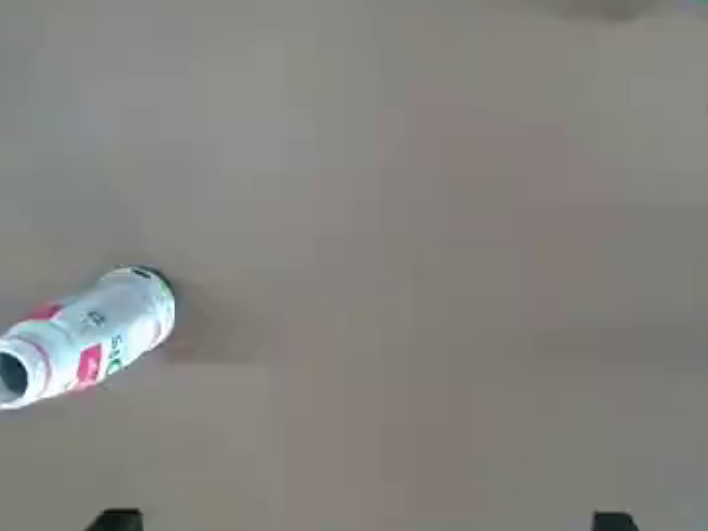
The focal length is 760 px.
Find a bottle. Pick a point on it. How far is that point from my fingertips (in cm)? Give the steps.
Where the fingertips would meet: pixel (373, 522), depth ≈ 15.6 cm
Bottle: pixel (77, 341), depth ≈ 45.2 cm
Forward = object depth - fingertip depth = 45.2 - 15.6 = 29.6 cm
Right of the fingertips ≈ -19.2 cm
Down from the fingertips ≈ -1.1 cm
Total distance = sqrt(forward^2 + right^2 + down^2) = sqrt(29.6^2 + (-19.2)^2 + (-1.1)^2) = 35.3 cm
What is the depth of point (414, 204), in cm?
58.8
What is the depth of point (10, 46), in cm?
57.7
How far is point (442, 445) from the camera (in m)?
0.619
